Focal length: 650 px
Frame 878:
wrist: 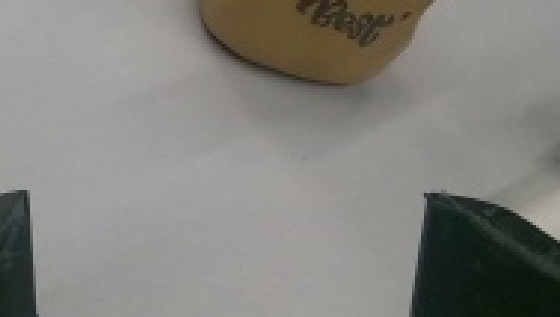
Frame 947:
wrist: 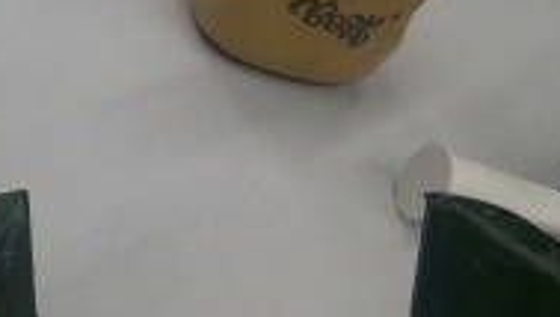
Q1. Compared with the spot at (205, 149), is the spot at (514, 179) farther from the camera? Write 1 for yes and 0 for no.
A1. 1

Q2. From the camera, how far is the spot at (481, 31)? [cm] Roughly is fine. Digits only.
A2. 36

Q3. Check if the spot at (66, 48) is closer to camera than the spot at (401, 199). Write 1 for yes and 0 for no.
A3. 1

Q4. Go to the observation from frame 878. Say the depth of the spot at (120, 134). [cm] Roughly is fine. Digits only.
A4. 19

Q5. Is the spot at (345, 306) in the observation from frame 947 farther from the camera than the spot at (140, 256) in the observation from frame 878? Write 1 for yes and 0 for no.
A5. 1

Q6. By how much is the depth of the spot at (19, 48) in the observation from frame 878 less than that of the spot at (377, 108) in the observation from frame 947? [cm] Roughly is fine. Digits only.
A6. 8

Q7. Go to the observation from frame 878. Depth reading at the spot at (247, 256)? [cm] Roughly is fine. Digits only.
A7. 19

